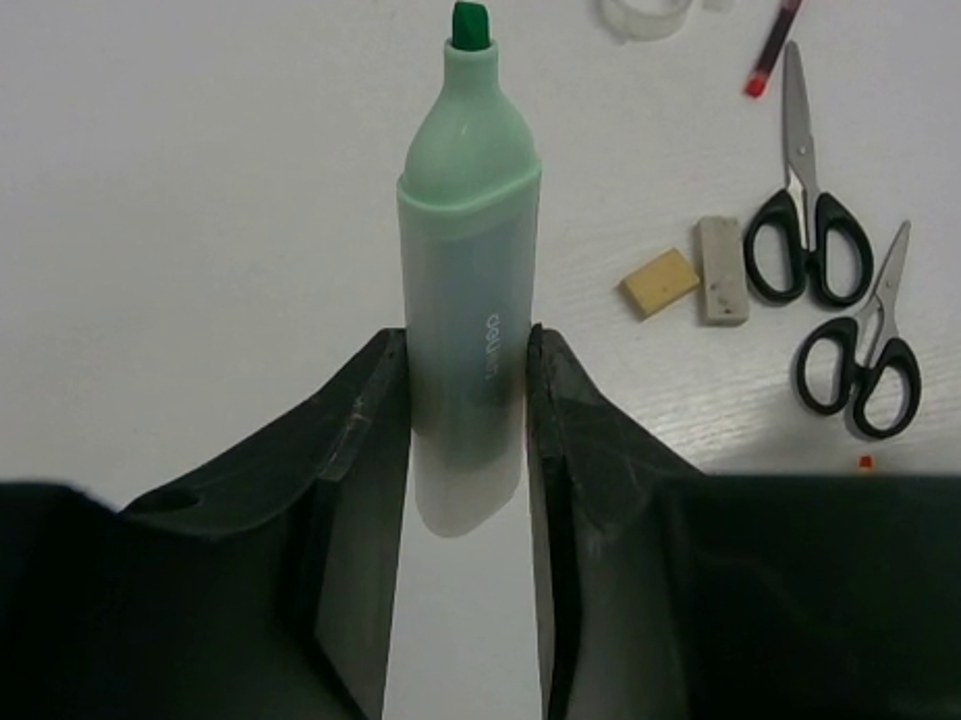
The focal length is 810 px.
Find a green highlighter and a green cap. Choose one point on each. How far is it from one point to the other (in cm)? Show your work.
Green highlighter: pixel (472, 177), depth: about 11.2 cm
Green cap: pixel (472, 36), depth: about 10.3 cm
Difference in the image plane: about 1.7 cm
Depth difference = 11.2 - 10.3 = 0.9 cm
Straight-line distance = sqrt(difference in the image plane^2 + depth difference^2) = sqrt(1.7^2 + 0.9^2) = 1.9 cm
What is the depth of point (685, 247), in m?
0.411
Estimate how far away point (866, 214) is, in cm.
41.8
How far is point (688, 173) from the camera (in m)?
0.425
